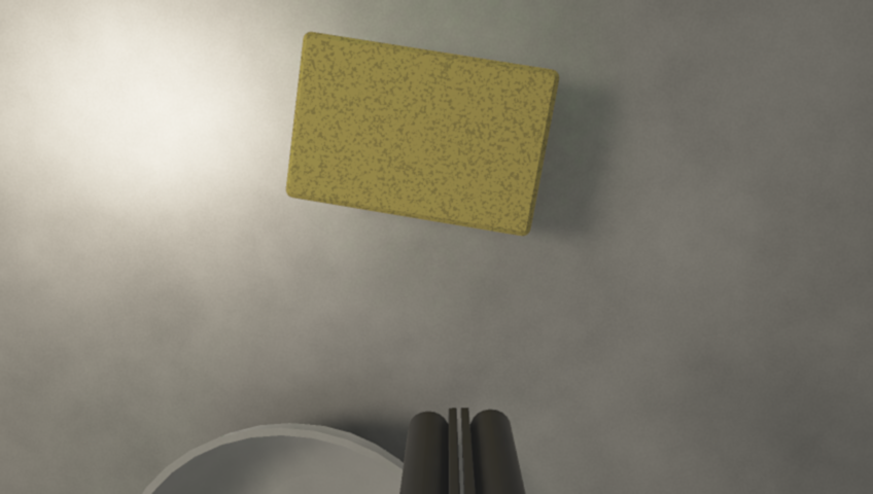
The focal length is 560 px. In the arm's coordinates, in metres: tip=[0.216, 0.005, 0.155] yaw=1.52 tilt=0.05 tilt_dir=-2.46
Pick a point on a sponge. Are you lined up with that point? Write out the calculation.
Sponge: pixel (420, 133)
Going straight down, the gripper lands at: (464, 316)
Error right in the image ≈ -0.012 m
Error up in the image ≈ 0.076 m
Image right, in the arm's axes = (cos(yaw), sin(yaw)) = (cos(1.52), sin(1.52)) = (0.051, 0.999)
Image up, in the arm's axes = (-sin(yaw), cos(yaw)) = (-0.999, 0.051)
Move = error right × image right + error up × image up = -0.012 × (0.051, 0.999) + 0.076 × (-0.999, 0.051) = (-0.077, -0.008) m
Goal = tip + move = (0.216, 0.005) + (-0.077, -0.008) = (0.139, -0.003) m
Length of the move = √((-0.077)² + (-0.008)²) = 0.077 m
Lined up (within 0.02 m)? 0.077 ≥ 0.02, so no
